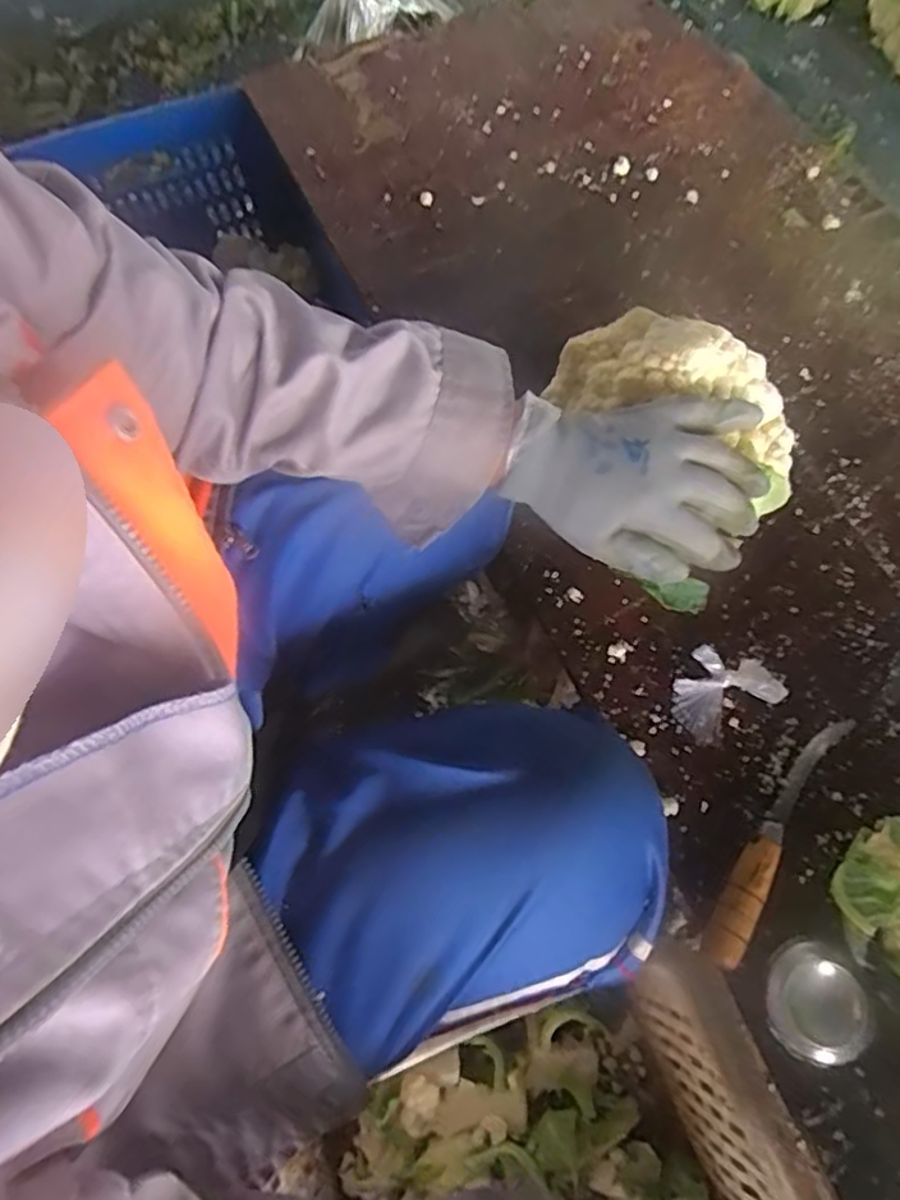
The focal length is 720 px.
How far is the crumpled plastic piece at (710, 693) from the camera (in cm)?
52.4
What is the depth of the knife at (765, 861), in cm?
48.3
